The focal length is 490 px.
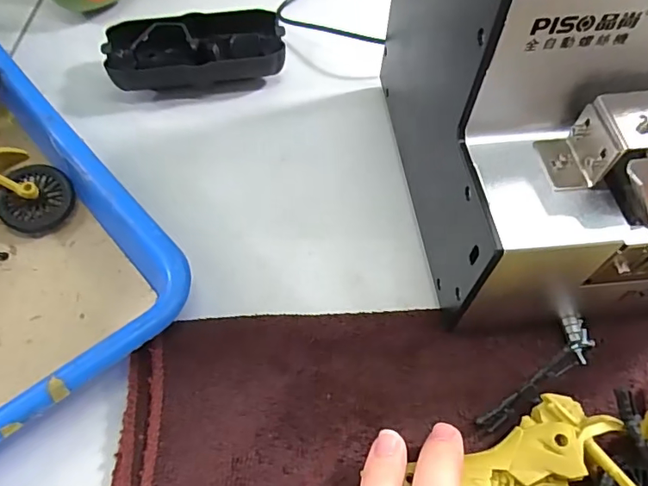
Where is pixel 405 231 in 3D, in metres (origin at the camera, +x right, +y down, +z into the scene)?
(0.044, -0.006, 0.265)

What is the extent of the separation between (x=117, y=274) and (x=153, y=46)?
0.16 meters

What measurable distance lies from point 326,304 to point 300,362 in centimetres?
3.5

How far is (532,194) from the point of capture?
18.3 cm

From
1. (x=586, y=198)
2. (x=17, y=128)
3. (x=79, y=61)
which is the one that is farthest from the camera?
(x=79, y=61)

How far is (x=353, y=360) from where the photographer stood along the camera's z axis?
0.22 metres

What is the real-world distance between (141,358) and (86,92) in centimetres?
19.4

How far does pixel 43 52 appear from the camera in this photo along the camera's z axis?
33.6 cm

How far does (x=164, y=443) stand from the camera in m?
0.20

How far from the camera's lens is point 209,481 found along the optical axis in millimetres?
198

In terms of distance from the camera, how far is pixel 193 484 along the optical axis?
0.20 metres

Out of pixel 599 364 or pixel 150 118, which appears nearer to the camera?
pixel 599 364

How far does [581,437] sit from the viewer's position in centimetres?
18.9

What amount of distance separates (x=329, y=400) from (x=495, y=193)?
11.2cm

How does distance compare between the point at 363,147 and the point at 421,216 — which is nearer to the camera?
the point at 421,216

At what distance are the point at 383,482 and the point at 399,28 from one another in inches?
9.40

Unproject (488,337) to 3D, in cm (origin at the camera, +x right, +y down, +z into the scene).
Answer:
(7.8, 4.5, 23.3)

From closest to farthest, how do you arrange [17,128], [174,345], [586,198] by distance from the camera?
[586,198] < [174,345] < [17,128]

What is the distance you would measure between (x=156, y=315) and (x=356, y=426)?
0.10m

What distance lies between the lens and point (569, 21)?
0.16 meters

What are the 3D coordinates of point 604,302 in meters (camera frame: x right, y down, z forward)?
(0.130, 0.027, 0.227)

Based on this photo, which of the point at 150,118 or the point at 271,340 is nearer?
the point at 271,340

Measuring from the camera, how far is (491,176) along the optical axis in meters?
0.19
